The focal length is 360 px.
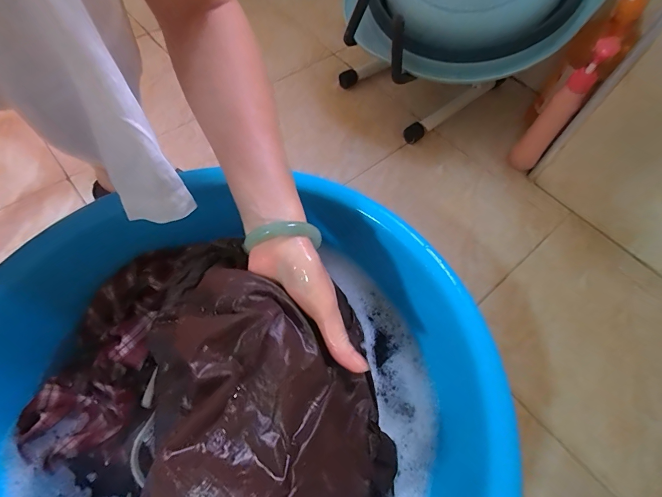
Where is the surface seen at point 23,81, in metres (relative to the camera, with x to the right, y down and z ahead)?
(-0.208, -0.113, 0.242)

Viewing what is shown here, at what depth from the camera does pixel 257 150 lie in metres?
0.302

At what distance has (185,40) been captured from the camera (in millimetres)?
289

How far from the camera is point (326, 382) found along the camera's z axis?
278 mm

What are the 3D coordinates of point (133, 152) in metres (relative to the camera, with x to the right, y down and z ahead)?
(-0.152, -0.074, 0.277)

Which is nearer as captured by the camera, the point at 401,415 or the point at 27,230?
the point at 401,415

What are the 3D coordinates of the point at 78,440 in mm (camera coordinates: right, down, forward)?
(-252, 191, 357)

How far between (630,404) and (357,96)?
26.81 inches

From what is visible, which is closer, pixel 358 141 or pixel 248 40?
pixel 248 40

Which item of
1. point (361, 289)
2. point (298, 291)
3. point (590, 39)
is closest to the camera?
point (298, 291)

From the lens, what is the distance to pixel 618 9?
57.6cm

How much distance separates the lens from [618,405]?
1.548 feet

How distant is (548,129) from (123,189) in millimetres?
681

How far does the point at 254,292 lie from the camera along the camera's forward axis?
0.940 feet

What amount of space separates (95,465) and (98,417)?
4.4 cm

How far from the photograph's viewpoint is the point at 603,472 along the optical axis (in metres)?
0.438

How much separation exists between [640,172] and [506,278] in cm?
24.6

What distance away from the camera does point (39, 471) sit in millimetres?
342

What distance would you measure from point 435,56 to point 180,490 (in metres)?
0.624

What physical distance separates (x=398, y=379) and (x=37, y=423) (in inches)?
14.07

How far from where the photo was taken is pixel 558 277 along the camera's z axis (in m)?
0.568

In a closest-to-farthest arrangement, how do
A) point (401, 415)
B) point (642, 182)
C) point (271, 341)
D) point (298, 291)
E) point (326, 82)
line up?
1. point (271, 341)
2. point (298, 291)
3. point (401, 415)
4. point (642, 182)
5. point (326, 82)

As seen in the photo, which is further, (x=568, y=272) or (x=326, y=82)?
(x=326, y=82)
